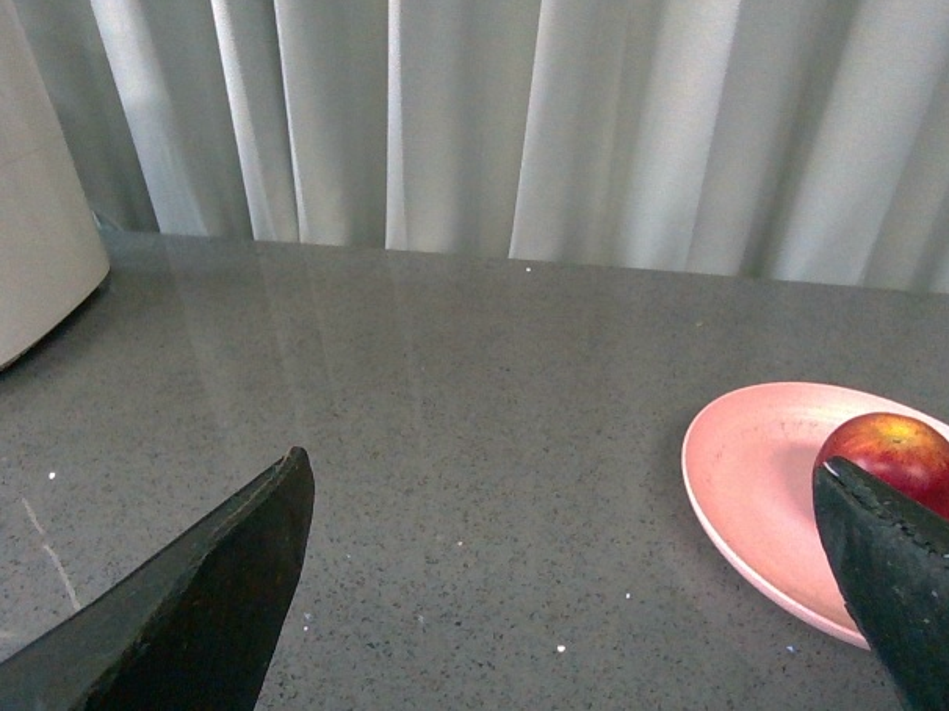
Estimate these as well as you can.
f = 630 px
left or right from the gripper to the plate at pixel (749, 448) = right
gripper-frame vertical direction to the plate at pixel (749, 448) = down
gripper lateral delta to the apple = 22 cm to the right
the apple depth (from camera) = 36 cm
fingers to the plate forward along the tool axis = 28 cm
